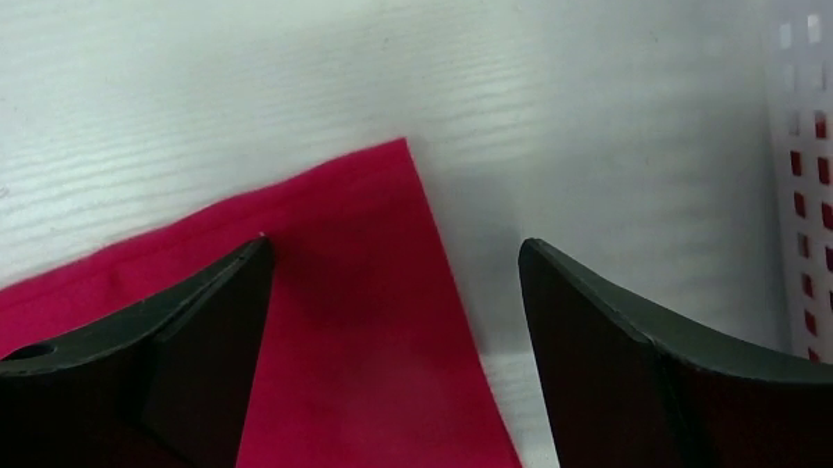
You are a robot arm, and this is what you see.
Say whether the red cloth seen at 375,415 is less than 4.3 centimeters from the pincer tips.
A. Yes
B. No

B. No

